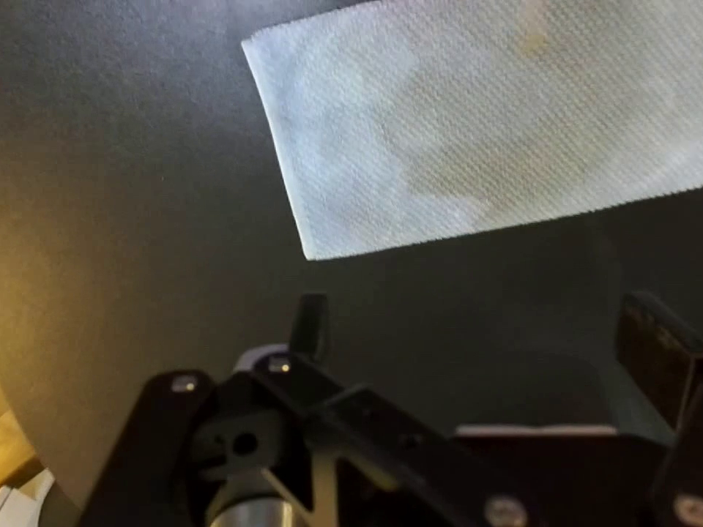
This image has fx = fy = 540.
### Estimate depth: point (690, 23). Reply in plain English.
Somewhere near 33.7 cm.

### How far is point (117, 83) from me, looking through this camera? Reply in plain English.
Maybe 35.2 cm.

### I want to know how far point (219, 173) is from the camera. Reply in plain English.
Roughly 38.0 cm from the viewpoint.

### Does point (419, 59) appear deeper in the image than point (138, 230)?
no

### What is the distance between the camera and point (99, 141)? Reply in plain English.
37.0 cm.

